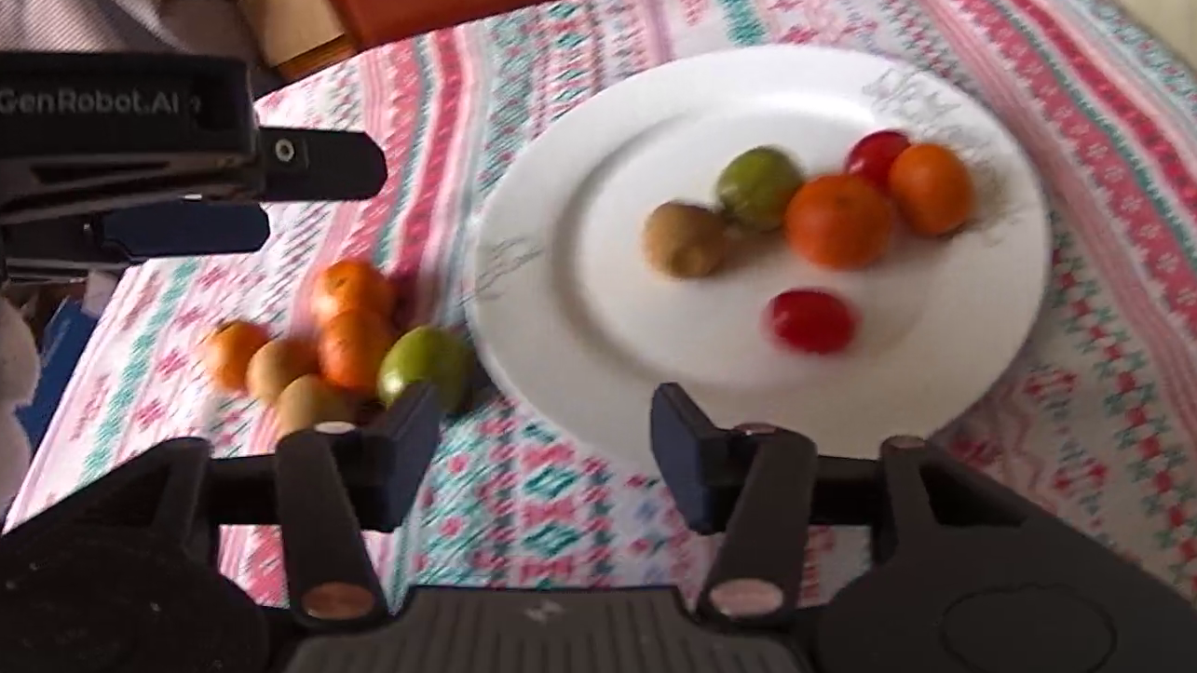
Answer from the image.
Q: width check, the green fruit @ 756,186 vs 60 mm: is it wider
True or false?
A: false
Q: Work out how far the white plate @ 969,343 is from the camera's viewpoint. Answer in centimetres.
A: ~17.0 cm
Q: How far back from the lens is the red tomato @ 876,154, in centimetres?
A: ~22.0 cm
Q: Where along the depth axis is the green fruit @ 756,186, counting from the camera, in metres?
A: ~0.221 m
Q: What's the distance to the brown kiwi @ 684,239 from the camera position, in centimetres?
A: ~21.7 cm
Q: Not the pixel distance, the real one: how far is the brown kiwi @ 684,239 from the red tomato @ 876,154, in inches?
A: ~3.0 in
